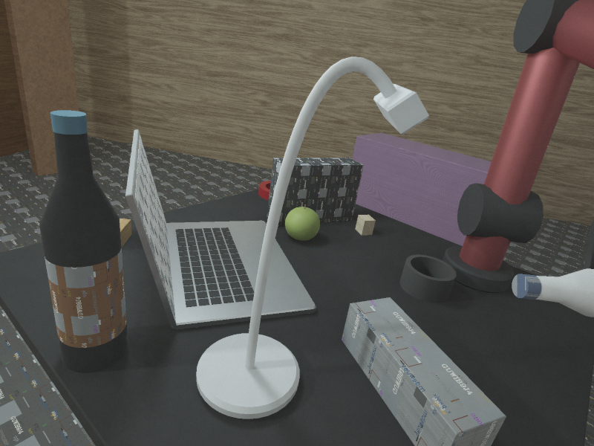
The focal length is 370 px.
How much distance separates the camera from the laptop seen at 208,261? In inches, please. Answer in a sentence.
Answer: Its depth is about 27.3 inches.
The box seen at 320,187 vs the bottle seen at 83,255: is the first one nearer the camera? Write 1 for yes and 0 for no.
Answer: 0
Tell which is farther away: pixel 205,364 or pixel 449,216. Answer in a sentence.
Answer: Pixel 449,216 lies farther out.
